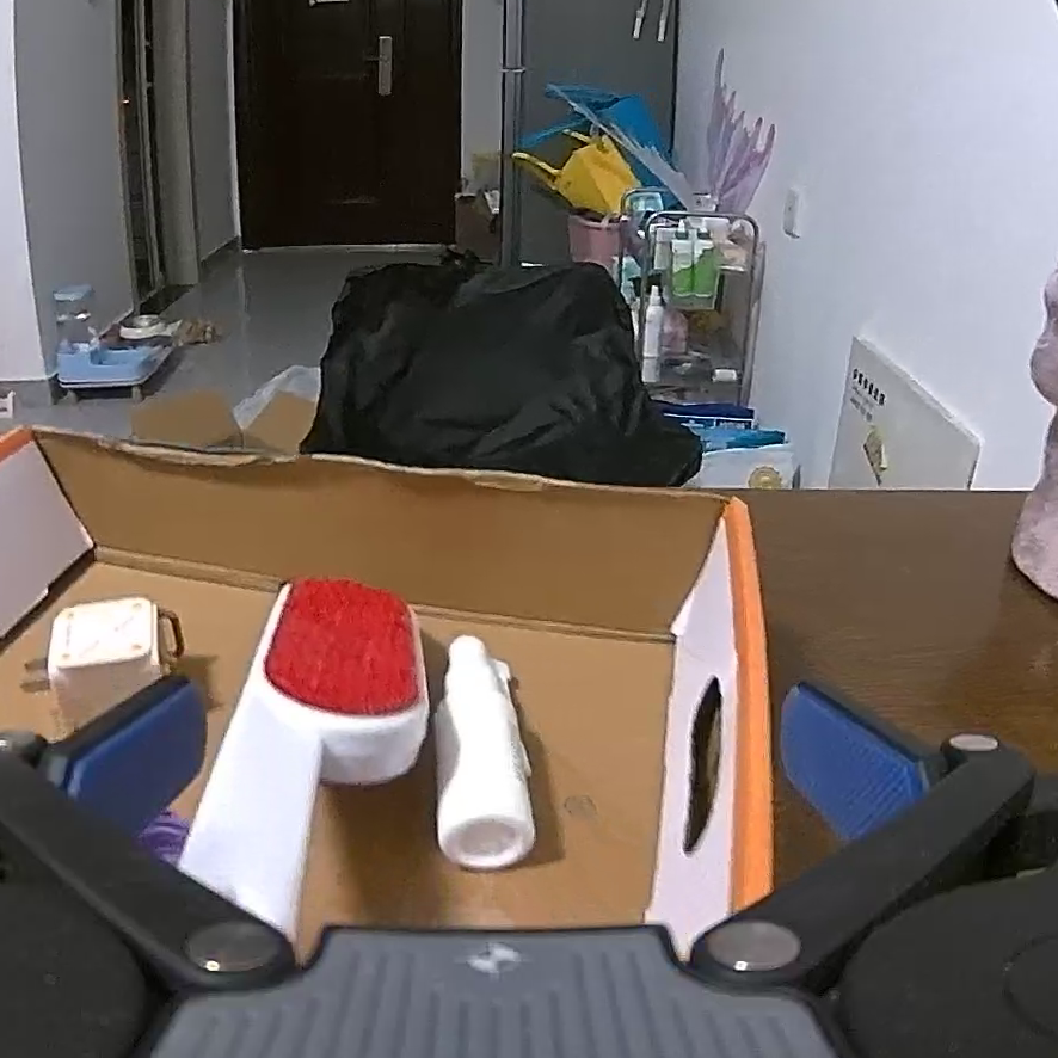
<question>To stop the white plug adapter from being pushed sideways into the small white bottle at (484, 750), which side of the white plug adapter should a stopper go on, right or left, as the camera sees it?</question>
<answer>Right.</answer>
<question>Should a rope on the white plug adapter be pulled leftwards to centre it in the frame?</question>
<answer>No.</answer>
